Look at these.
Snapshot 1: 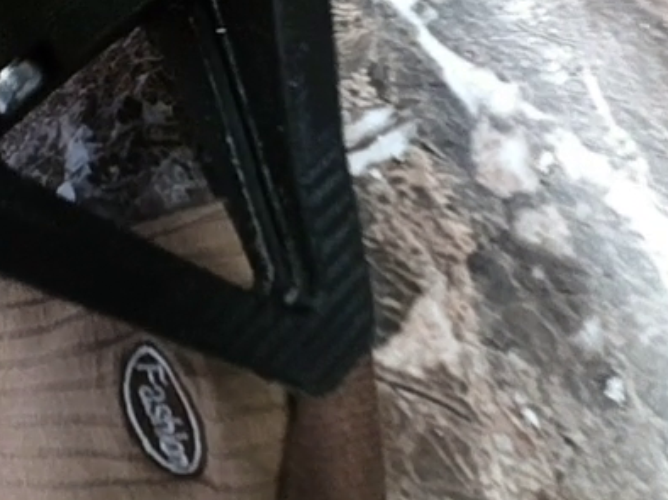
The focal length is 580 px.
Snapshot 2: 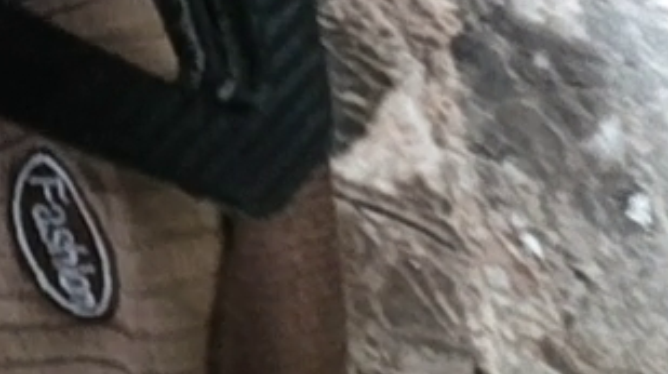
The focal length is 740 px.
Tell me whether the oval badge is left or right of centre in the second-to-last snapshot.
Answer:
left
